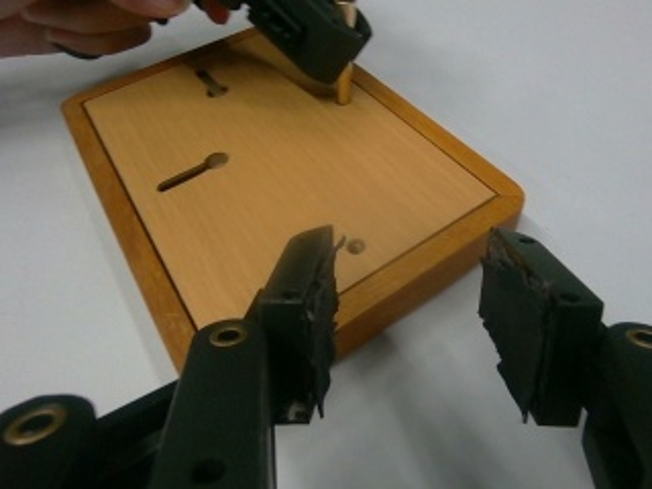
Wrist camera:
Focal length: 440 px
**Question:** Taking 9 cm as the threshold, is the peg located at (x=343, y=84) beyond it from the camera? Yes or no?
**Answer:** Yes

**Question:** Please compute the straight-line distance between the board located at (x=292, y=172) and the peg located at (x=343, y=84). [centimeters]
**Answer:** 4.5 cm

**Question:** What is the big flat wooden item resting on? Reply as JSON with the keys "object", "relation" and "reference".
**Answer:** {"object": "wooden board", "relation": "on", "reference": "white surface"}

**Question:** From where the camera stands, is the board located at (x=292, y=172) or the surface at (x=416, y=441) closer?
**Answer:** The surface at (x=416, y=441)

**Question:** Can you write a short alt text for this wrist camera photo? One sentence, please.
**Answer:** A robot gripper's open jaws in front of a wooden board with slots on a white surface, with another dark tool and a peg at the far side.

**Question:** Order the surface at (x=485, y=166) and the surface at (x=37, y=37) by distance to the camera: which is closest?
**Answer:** The surface at (x=485, y=166)

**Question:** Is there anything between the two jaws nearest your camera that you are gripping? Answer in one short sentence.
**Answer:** No, the jaws are open and I'm not gripping anything.

